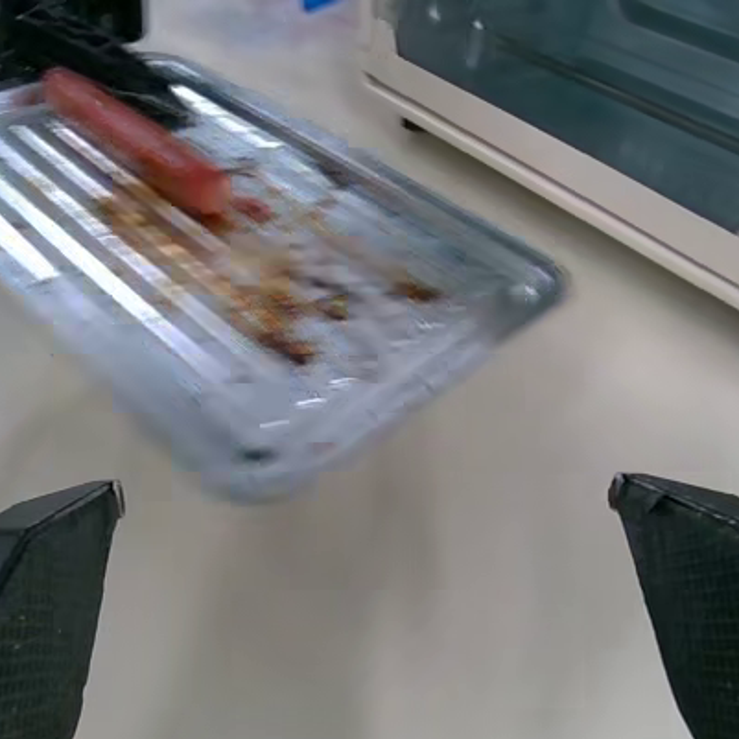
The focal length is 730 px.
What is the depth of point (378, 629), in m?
0.218
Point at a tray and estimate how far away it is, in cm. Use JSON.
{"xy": [19, 185], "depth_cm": 23.0}
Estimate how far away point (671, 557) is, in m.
0.089
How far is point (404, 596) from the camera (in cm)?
22.5
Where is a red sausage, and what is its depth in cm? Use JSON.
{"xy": [140, 146], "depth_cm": 23.5}
